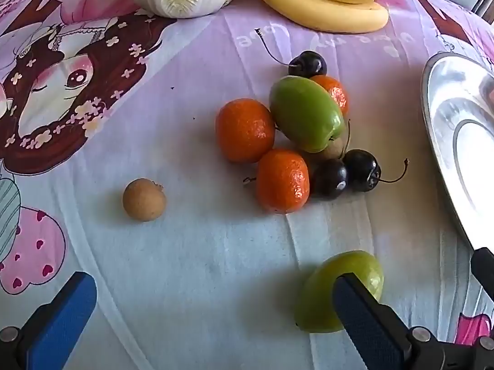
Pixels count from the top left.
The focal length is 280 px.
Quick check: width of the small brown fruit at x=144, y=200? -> 2.6 centimeters
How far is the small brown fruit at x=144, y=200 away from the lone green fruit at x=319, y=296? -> 10.8 centimeters
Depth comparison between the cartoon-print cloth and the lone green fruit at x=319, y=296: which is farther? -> the cartoon-print cloth
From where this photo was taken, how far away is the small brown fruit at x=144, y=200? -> 15.4 centimeters
